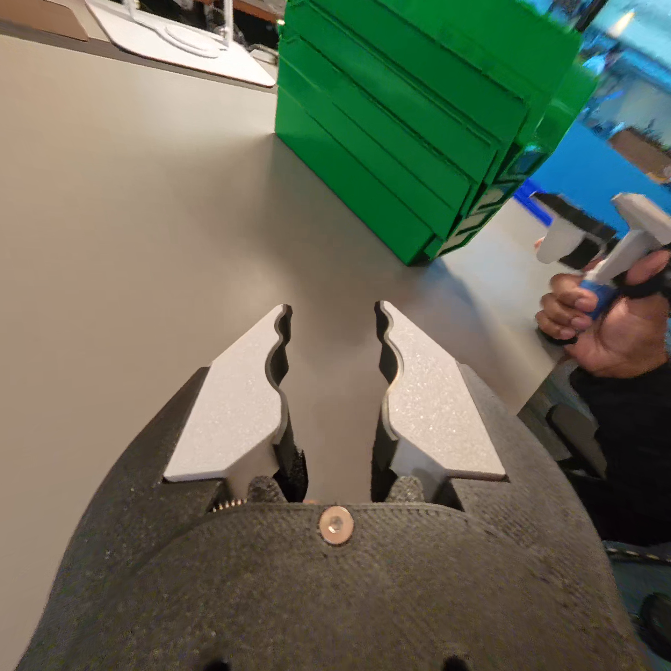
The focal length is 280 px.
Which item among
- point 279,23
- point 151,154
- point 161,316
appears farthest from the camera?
point 279,23

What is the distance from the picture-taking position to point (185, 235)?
22.2 cm

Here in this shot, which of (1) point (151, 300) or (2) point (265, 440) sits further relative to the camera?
(1) point (151, 300)

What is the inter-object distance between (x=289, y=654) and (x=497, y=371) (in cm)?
28.8

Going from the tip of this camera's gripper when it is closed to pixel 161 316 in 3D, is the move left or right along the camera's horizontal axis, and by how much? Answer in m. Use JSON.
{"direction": "left", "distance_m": 0.110}

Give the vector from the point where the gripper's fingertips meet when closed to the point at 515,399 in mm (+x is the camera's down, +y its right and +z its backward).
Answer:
(76, 166, -108)

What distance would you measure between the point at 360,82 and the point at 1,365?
1.114ft

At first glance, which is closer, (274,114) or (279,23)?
(279,23)

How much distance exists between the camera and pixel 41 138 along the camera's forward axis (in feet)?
0.728

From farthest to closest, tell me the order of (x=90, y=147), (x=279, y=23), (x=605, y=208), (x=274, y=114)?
(x=605, y=208)
(x=274, y=114)
(x=279, y=23)
(x=90, y=147)

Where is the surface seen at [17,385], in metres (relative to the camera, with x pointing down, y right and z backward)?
(0.023, -0.150, -0.132)

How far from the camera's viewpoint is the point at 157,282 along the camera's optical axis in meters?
0.190

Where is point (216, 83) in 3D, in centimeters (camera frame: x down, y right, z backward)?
(-35.7, -16.8, -39.8)

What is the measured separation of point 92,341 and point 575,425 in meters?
0.593

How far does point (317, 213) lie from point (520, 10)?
0.202m

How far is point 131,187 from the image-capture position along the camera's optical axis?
229mm

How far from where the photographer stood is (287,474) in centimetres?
14.8

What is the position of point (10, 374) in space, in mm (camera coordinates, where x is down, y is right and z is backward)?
(18, -154, -134)

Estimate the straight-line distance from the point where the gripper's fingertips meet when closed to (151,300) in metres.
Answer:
0.122

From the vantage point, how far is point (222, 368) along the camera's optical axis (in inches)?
3.61

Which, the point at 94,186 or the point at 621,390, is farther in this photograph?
the point at 621,390

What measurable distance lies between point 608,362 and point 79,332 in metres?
0.460

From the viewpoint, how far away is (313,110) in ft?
1.038

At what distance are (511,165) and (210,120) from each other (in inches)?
13.06

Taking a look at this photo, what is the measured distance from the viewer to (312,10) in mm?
271

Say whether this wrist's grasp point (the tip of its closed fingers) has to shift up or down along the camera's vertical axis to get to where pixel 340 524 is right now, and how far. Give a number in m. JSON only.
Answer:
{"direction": "down", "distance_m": 0.051}

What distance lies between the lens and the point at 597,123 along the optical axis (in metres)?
4.002
